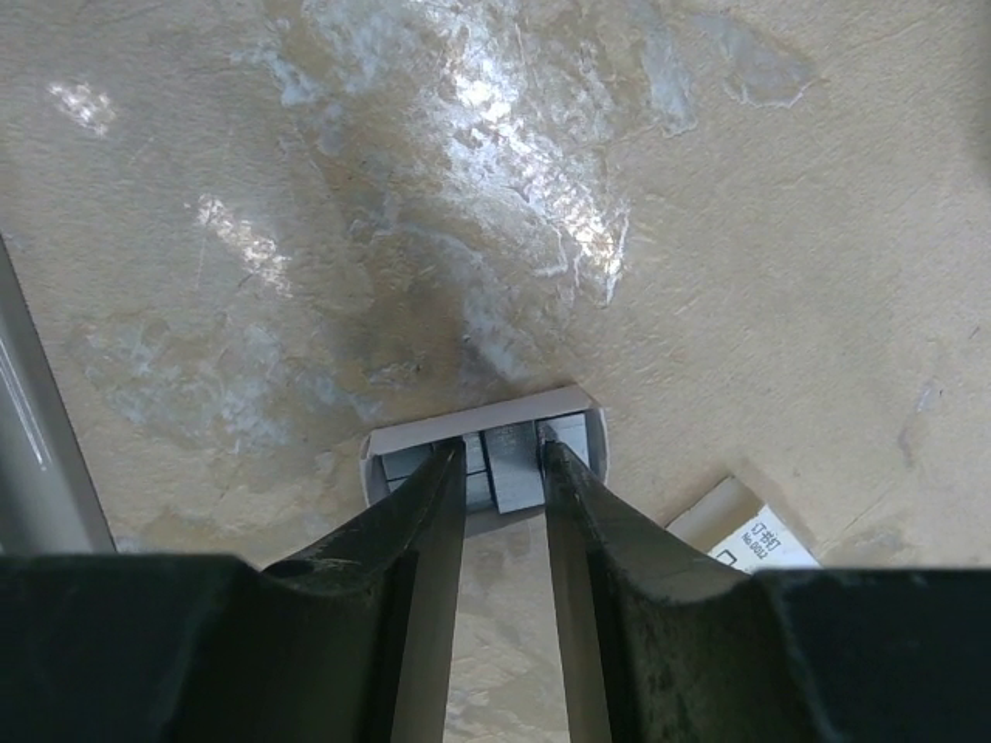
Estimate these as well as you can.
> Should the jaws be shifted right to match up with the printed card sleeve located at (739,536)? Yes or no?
Yes.
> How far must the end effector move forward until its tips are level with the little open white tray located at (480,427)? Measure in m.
0.005
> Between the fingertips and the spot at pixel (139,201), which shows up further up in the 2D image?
The spot at pixel (139,201).
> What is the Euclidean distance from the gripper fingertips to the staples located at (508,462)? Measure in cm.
0.8
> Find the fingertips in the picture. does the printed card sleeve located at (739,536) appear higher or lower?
Lower.
